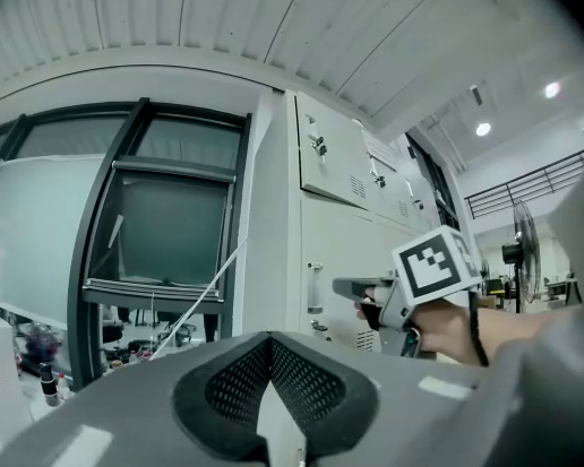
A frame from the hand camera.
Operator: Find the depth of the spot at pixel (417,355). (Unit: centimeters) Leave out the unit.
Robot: 15.2
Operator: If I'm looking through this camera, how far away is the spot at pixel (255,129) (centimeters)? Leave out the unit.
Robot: 104.2
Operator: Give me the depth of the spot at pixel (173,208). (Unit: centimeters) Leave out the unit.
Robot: 97.3
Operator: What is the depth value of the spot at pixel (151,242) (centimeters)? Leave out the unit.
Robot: 88.4
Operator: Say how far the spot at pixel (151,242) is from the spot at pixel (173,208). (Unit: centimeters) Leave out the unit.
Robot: 27.1
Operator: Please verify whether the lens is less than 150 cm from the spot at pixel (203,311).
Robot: yes
